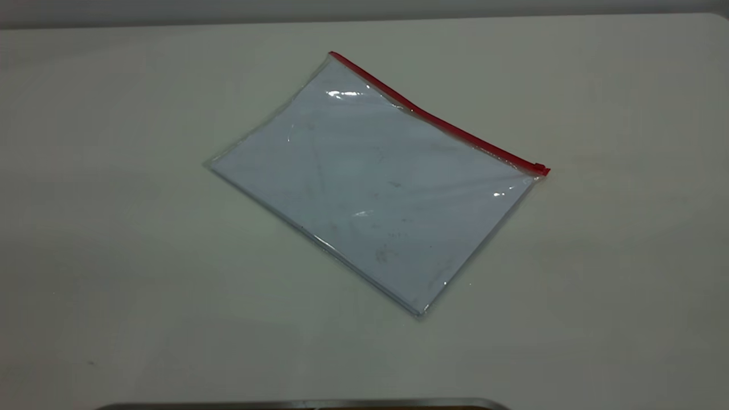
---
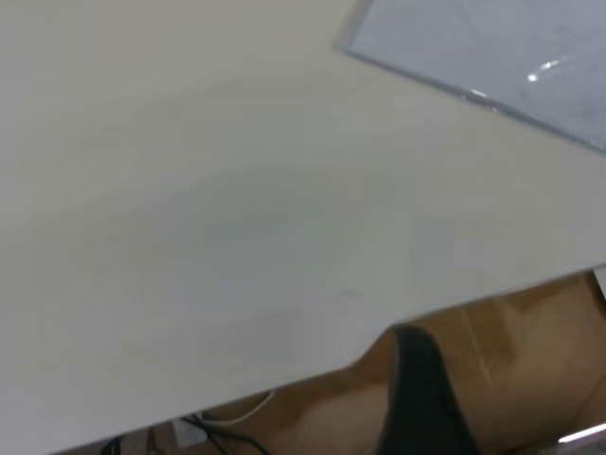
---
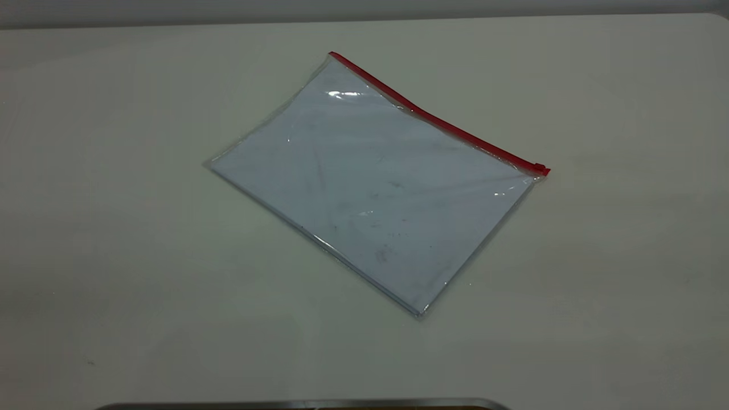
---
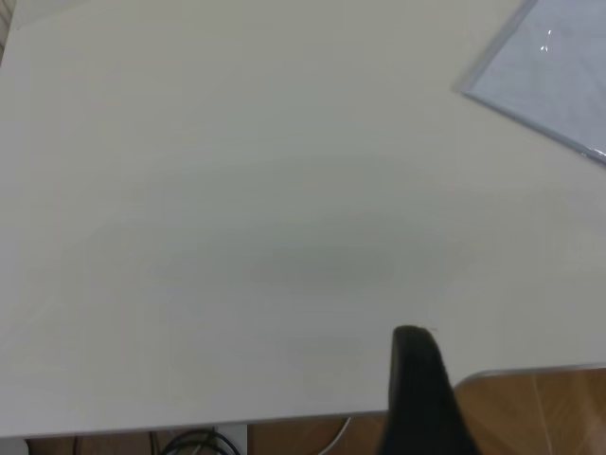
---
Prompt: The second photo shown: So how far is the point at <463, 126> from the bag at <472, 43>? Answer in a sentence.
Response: As the crow flies, the point at <463, 126> to the bag at <472, 43> is 9 cm.

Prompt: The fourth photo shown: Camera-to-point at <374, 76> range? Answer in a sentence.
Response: The range from the camera to the point at <374, 76> is 55 cm.

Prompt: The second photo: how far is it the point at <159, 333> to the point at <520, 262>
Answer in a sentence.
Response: The point at <520, 262> lies at a distance from the point at <159, 333> of about 30 cm.

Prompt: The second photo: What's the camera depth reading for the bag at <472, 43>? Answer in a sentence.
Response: Looking through the camera, the bag at <472, 43> is about 55 cm away.

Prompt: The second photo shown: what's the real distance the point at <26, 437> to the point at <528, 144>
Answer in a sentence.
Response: The 3D distance between the point at <26, 437> and the point at <528, 144> comes to 47 cm.

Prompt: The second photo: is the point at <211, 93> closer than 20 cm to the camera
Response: no

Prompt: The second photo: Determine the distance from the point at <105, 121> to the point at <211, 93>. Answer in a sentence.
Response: The point at <105, 121> and the point at <211, 93> sit about 10 cm from each other.

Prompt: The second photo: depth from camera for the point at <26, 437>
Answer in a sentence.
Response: The distance between the lens and the point at <26, 437> is 43 cm.

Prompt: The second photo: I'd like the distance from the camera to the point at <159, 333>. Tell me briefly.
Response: The point at <159, 333> sits 46 cm from the camera.

